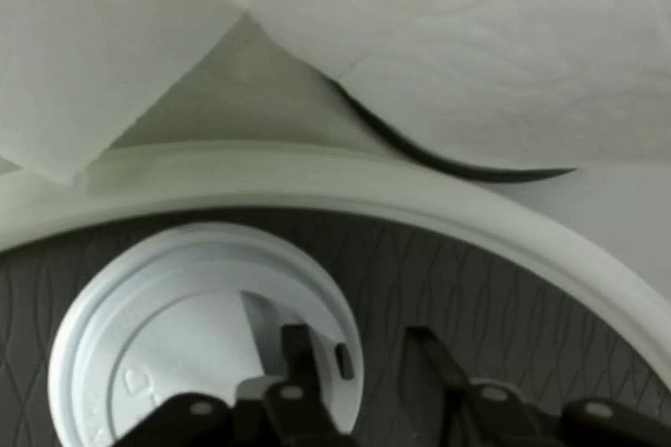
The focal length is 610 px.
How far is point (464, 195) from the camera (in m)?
0.183
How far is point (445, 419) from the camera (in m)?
0.136
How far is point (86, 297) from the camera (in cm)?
16.5
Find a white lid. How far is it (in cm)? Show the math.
Location: (182, 335)
Opposite edges: (50, 359), (353, 316)
Size in the image = √((353 − 50)² + (359 − 316)²) = 306 px
True size ≈ 8.4 cm
Distance from the camera = focal length × true size ÷ size in the image = 610 × 8.4 ÷ 306 = 16.7 cm
